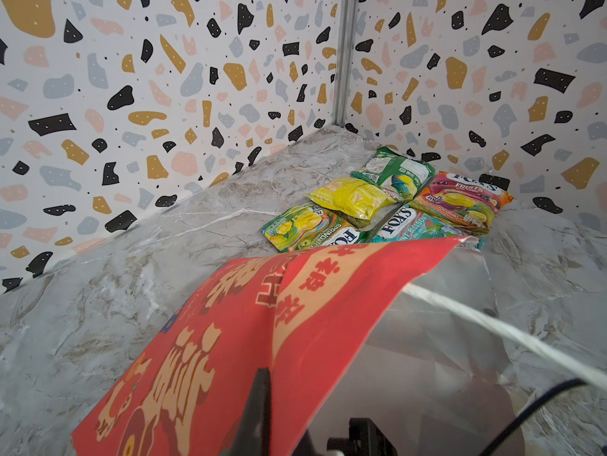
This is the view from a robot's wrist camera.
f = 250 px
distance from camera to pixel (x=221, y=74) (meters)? 0.517 meters.
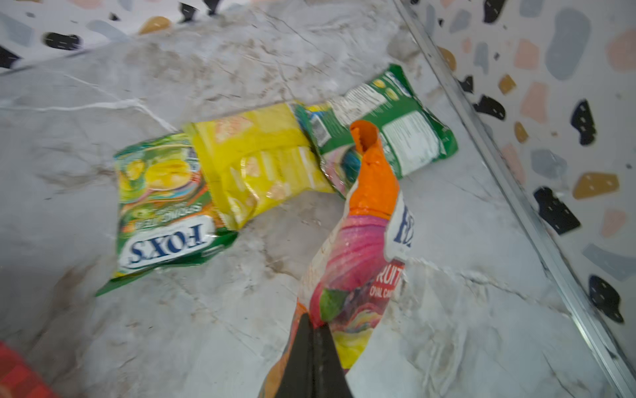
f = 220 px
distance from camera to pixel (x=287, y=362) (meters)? 0.070 meters.
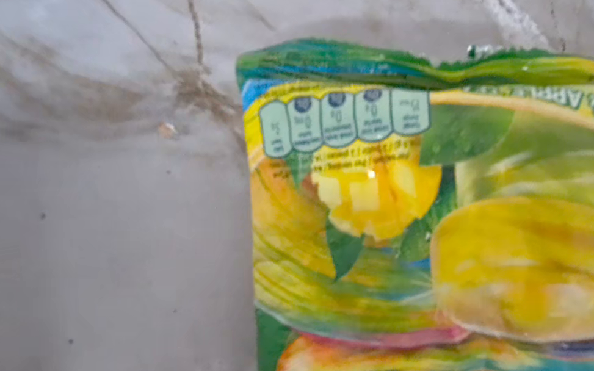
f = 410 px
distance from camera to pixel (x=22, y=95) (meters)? 0.153 meters.
